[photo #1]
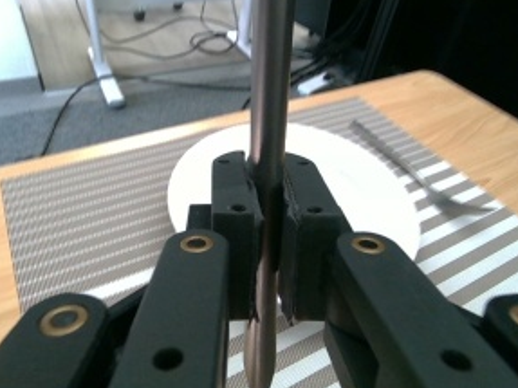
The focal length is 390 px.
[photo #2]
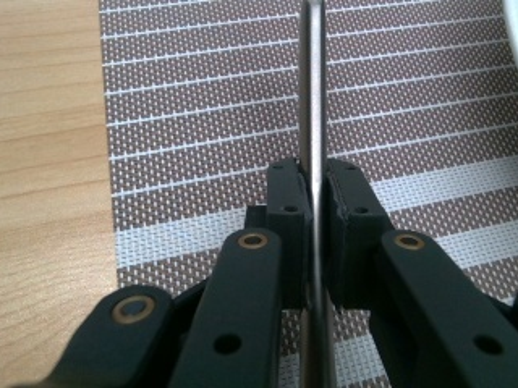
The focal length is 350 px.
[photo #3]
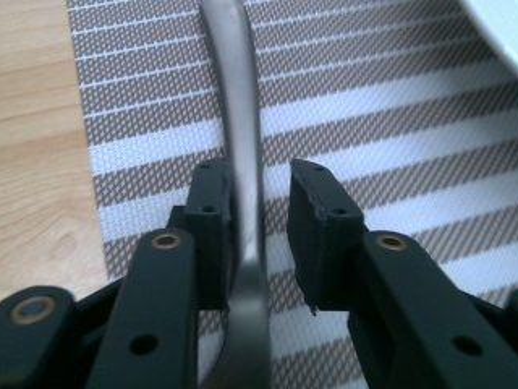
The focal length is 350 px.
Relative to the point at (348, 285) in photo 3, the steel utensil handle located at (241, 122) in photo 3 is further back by 3 centimetres.
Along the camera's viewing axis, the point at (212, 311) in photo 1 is 6 centimetres out.
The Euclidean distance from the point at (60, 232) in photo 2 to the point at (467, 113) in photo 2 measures 15 centimetres.
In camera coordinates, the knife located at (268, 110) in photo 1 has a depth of 9 centimetres.
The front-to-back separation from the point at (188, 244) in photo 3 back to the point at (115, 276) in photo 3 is 3 centimetres.
